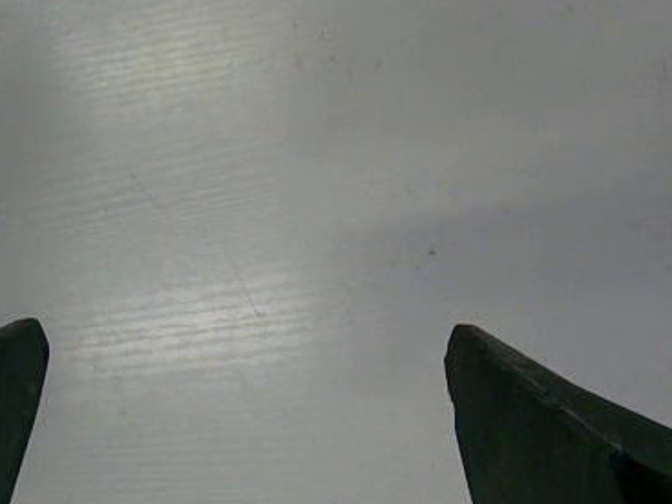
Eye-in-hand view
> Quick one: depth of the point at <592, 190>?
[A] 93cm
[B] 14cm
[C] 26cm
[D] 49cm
C
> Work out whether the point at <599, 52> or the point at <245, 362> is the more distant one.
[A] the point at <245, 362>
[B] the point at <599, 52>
A
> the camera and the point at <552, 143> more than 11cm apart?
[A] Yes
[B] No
A
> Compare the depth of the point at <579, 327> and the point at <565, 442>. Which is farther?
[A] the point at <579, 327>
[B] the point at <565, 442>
A
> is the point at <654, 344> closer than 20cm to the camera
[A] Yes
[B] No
B
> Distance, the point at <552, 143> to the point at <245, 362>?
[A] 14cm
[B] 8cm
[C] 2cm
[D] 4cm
A
